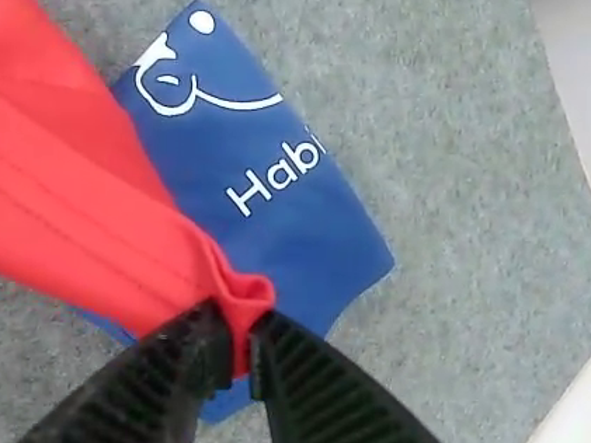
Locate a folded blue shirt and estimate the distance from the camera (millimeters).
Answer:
[257, 202], 314 millimeters

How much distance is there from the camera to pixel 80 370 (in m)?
0.300

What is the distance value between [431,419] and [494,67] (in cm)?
23.9

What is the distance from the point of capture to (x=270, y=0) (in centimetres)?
32.2

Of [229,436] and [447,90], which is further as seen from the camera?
[447,90]

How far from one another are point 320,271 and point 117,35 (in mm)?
151

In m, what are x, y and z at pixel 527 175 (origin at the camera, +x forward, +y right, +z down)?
(0.448, 0.160, -0.031)

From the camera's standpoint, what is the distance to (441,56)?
0.387 meters

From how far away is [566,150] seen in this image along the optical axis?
0.465 meters

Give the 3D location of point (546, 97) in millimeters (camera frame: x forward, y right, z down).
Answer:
(442, 171, -84)

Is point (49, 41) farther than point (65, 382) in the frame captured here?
No

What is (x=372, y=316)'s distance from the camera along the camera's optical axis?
395mm

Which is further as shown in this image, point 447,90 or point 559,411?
point 559,411

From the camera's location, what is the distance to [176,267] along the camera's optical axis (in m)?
0.161

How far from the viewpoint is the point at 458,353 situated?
44.5cm

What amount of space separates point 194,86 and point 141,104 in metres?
0.026

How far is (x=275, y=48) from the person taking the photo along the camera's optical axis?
32.8 cm

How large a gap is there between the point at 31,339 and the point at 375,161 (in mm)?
209
